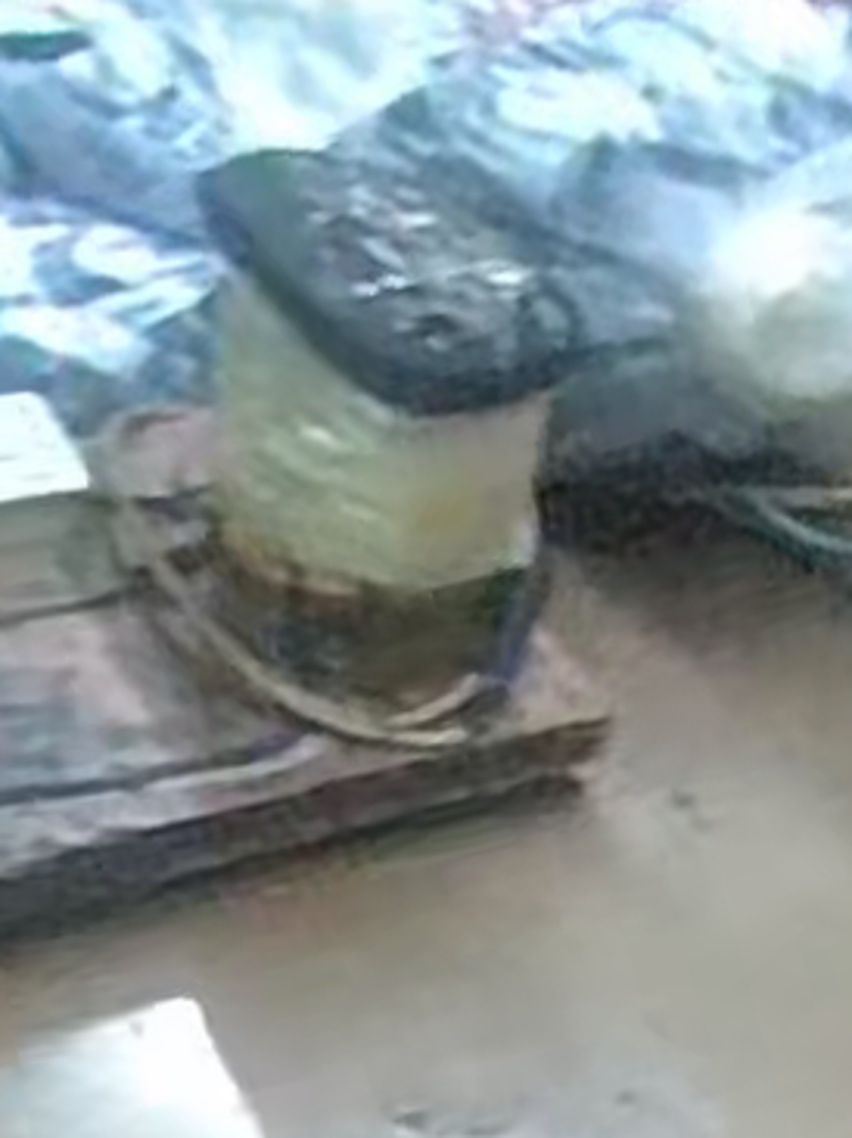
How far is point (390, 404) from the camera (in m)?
0.469
